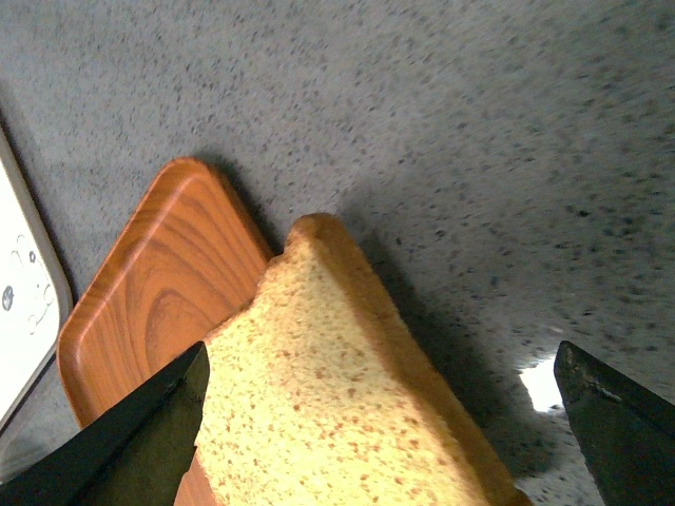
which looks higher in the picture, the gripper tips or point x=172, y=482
the gripper tips
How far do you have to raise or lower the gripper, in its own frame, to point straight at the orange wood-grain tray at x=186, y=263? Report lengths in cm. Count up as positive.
-3.9
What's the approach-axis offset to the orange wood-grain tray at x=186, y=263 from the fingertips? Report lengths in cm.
10.7
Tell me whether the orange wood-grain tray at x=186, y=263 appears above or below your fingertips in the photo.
above
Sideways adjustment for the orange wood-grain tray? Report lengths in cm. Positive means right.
-8.5
